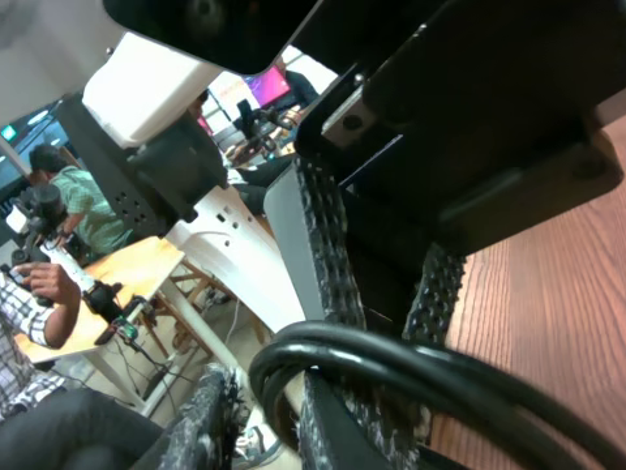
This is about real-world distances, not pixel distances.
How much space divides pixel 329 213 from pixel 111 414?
103.7cm

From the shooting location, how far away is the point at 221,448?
0.201 ft

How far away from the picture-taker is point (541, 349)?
49.6cm

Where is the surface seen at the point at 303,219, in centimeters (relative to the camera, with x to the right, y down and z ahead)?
(-0.3, -0.4, 11.0)

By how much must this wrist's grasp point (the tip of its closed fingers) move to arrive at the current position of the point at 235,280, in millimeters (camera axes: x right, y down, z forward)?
(-61, 6, 277)

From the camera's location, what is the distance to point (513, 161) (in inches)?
4.61

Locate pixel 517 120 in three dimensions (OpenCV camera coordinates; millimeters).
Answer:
(51, -29, 110)

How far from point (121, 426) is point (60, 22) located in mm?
3431

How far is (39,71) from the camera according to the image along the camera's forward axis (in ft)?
10.191

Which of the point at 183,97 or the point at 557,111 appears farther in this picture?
the point at 183,97

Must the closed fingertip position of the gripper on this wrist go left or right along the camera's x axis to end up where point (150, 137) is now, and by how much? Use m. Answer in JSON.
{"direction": "left", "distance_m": 0.118}

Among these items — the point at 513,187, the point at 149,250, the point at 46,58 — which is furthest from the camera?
the point at 46,58

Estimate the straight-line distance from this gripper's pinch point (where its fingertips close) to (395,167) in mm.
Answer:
69

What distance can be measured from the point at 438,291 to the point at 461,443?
0.394 meters

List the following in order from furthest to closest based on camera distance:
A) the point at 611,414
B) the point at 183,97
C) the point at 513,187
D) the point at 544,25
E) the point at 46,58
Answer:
the point at 46,58 > the point at 611,414 > the point at 183,97 > the point at 513,187 > the point at 544,25

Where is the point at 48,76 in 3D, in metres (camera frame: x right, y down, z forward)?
(-2.090, -1.257, 3.150)

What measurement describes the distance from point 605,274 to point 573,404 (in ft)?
0.607

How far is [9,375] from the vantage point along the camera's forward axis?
3.337ft

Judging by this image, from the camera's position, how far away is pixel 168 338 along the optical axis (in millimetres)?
2477

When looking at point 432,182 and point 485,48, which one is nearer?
point 485,48

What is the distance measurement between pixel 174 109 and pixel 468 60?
0.231 meters

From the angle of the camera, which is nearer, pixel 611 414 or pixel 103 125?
pixel 103 125

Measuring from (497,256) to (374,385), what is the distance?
0.630 m

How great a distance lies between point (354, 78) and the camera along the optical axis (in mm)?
114

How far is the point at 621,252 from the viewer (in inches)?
21.71

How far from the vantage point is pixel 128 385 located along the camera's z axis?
214.1 cm

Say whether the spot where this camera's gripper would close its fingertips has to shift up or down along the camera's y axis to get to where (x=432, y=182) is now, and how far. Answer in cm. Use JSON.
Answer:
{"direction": "up", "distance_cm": 4.9}
